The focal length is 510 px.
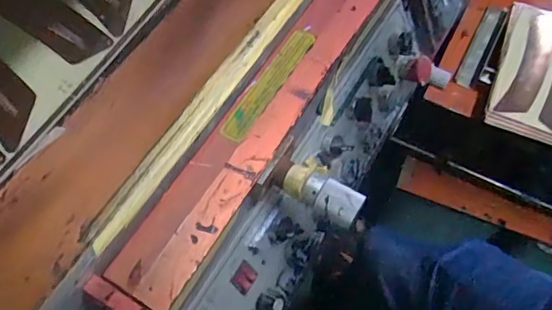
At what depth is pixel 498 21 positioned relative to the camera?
91.6 centimetres

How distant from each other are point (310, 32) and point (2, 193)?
0.28 meters

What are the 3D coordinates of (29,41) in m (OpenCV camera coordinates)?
(-0.202, -0.093, 0.403)

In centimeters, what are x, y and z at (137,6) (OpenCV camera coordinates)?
(-11.8, -12.6, 42.2)

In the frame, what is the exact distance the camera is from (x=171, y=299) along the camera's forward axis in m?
0.34

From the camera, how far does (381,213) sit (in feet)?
3.52

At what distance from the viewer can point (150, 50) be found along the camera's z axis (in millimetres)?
406

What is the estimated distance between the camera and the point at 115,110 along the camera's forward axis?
0.38 m

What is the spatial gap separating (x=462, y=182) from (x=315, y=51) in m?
0.69

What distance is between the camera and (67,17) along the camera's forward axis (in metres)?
0.41

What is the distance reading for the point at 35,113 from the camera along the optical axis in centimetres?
37.8

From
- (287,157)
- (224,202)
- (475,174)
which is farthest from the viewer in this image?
(475,174)

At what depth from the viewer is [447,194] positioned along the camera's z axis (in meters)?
1.04

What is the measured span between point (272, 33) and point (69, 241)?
232 millimetres

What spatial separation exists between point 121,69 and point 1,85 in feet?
0.31

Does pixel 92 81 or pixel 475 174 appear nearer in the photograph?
pixel 92 81

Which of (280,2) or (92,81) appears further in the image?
(280,2)

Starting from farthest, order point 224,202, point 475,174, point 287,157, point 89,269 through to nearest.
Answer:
point 475,174, point 287,157, point 224,202, point 89,269

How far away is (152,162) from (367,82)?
333 mm

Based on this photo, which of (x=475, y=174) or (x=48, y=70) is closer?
(x=48, y=70)

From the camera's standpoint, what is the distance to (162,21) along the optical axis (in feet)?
1.36

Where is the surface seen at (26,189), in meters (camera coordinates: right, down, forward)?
(-0.177, 0.024, 0.351)

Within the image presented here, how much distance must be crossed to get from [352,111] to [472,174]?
51.2cm
